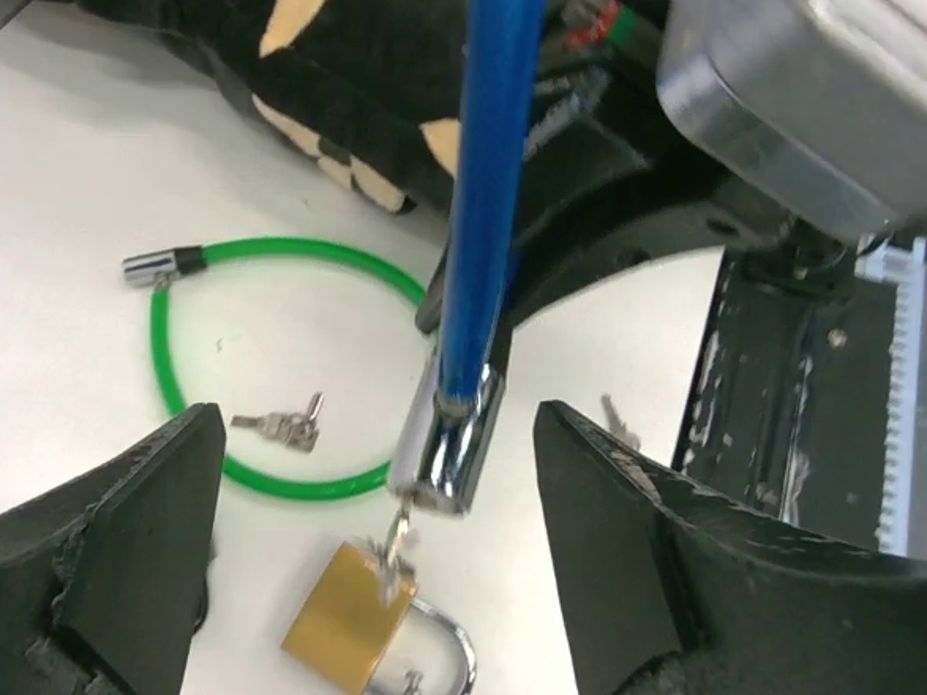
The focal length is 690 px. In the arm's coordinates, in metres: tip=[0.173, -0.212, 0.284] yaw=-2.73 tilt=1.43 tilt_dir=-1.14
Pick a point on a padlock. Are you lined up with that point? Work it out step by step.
Padlock: pixel (341, 632)
Where the gripper would land if lowered vertically: (392, 473)
Error right in the image ~ -0.044 m
Error up in the image ~ -0.011 m
Image right, in the arm's axes = (cos(yaw), sin(yaw)) = (cos(-2.73), sin(-2.73)) = (-0.916, -0.400)
Image up, in the arm's axes = (-sin(yaw), cos(yaw)) = (0.400, -0.916)
Move = error right * image right + error up * image up = -0.044 * (-0.916, -0.400) + (-0.011) * (0.400, -0.916) = (0.036, 0.028) m
Goal = tip + move = (0.173, -0.212) + (0.036, 0.028) = (0.209, -0.184) m
Distance to move = sqrt(0.036**2 + 0.028**2) = 0.046 m
Lined up (within 0.02 m)? 0.046 >= 0.02, so no
